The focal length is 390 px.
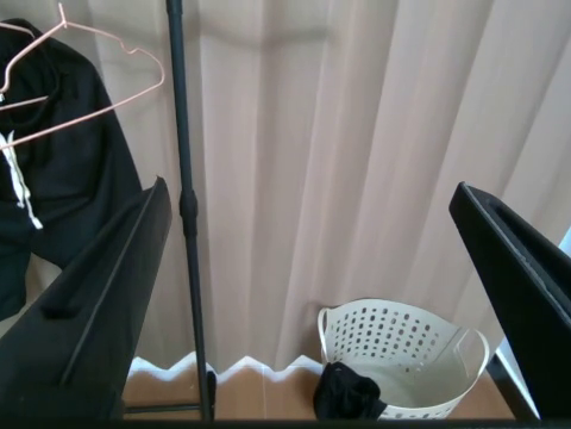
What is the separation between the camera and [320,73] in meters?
0.787

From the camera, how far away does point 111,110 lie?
0.768 m

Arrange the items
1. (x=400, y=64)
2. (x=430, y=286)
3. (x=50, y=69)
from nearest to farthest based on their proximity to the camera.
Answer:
(x=50, y=69), (x=400, y=64), (x=430, y=286)

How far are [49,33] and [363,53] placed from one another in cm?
57.4

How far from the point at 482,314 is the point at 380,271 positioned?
1.374 feet

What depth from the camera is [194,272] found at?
2.593ft

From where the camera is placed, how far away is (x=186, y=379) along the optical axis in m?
1.324

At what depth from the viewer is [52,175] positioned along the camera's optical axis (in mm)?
680

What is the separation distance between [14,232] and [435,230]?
975 millimetres

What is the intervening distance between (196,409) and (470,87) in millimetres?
1195

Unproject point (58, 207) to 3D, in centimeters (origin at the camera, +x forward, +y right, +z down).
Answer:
(71.9, -42.7, -1.2)

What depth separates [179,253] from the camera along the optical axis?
1.107 m

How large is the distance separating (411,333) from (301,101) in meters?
0.865

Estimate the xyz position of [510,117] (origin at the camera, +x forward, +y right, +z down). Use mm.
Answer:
(876, 516, -222)

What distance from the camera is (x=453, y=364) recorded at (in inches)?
44.53

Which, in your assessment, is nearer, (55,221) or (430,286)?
(55,221)

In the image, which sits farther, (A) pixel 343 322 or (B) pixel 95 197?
(A) pixel 343 322

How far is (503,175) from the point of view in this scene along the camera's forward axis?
3.180 feet

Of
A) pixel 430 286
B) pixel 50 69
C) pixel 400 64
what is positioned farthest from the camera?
pixel 430 286

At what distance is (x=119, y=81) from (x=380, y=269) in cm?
85.1

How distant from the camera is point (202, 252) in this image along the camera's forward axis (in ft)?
3.365

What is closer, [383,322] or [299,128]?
[299,128]

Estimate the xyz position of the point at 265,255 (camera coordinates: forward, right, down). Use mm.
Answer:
(1101, -55, 118)
